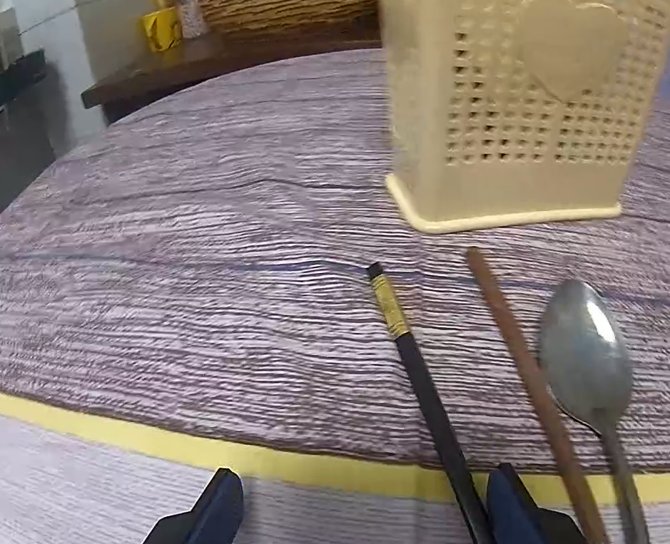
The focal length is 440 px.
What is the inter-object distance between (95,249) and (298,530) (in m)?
0.197

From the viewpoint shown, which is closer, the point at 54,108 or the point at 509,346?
the point at 509,346

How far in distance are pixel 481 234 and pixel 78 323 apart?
0.196 metres

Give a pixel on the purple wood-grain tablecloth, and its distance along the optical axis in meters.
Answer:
(185, 280), 0.196 meters

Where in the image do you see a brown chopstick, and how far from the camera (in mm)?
(529, 380), 135 mm

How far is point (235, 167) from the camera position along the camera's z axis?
27.9 centimetres

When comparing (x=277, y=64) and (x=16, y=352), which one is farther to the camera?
(x=277, y=64)

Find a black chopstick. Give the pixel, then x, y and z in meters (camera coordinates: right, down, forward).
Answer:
[422, 373], at (0.029, 0.034, 0.142)

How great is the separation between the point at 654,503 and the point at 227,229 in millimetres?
221

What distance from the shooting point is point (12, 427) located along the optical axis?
139mm

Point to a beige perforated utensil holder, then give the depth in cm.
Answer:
[529, 66], 15.5 cm

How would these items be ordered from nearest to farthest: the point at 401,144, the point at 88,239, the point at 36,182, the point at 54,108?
1. the point at 401,144
2. the point at 88,239
3. the point at 36,182
4. the point at 54,108

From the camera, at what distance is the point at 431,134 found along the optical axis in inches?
6.98

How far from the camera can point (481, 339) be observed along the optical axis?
154mm

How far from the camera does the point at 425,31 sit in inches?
5.79

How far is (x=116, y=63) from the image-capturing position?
2.654ft

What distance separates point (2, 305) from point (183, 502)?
0.596ft

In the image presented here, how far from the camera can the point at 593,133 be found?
0.600 feet

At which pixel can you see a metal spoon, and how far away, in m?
[586, 351], 0.126 m

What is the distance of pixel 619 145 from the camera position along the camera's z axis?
7.32 inches

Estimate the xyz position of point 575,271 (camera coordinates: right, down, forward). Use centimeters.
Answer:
(10.9, -0.4, 18.0)

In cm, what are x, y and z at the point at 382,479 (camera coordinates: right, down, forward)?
(1.4, 6.0, 11.6)
